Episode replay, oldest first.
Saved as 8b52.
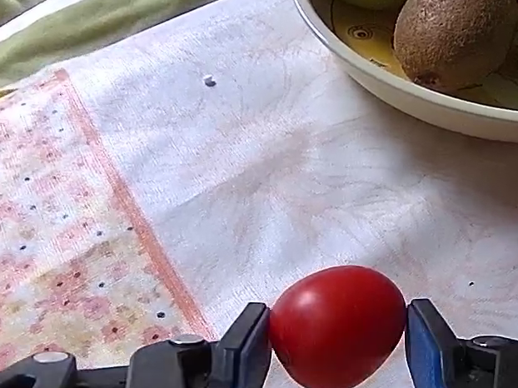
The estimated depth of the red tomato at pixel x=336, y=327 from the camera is 0.14 metres.
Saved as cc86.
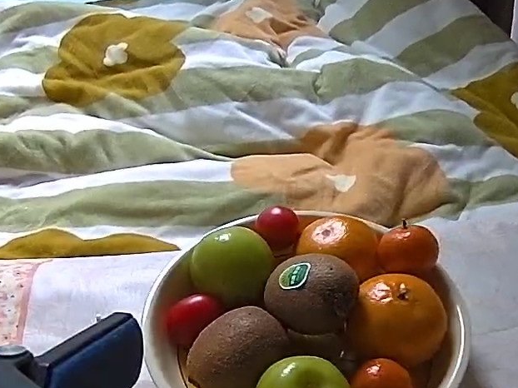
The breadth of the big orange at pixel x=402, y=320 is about 0.06 metres.
